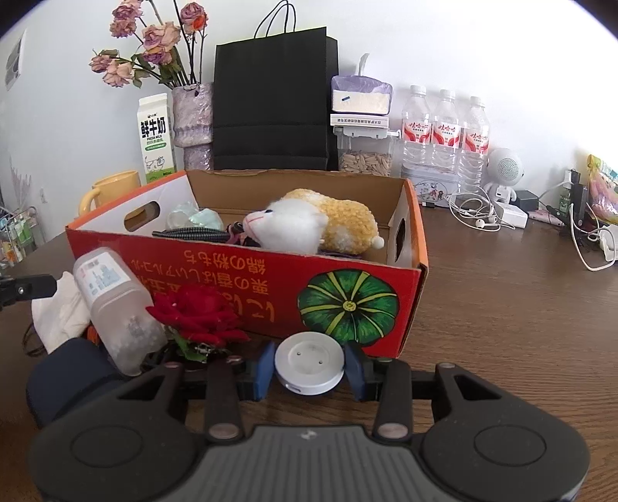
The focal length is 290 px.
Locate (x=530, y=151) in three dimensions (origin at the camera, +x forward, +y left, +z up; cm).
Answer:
(44.7, -48.7, 28.1)

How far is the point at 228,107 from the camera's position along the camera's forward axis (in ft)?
1.643

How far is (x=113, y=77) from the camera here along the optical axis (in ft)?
1.277

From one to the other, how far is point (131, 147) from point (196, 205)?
1.934 feet

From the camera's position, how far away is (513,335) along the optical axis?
19.3 cm

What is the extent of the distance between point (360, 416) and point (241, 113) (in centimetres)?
56.8

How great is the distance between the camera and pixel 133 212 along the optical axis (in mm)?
301

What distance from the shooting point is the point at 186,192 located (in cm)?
39.5

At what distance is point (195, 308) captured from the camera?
0.153 meters

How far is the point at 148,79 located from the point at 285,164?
56.2cm

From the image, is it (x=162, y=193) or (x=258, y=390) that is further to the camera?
(x=162, y=193)

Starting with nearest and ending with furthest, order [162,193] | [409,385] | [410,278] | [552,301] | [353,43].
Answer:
[409,385]
[410,278]
[552,301]
[162,193]
[353,43]

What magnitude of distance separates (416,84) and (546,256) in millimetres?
415

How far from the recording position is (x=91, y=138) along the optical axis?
748mm

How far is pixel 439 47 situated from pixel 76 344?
72.0 cm

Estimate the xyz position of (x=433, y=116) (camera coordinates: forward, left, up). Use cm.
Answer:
(46.5, -24.4, 32.1)

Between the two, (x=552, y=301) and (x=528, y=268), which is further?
(x=528, y=268)

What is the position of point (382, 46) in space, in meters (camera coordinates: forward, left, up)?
(0.436, -0.150, 0.481)

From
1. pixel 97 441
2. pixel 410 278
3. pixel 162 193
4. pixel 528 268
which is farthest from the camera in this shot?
pixel 162 193

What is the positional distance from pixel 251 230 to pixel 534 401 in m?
0.244

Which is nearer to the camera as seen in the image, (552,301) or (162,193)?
(552,301)

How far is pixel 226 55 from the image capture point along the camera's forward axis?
0.441m

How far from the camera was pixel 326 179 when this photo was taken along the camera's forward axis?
347 millimetres
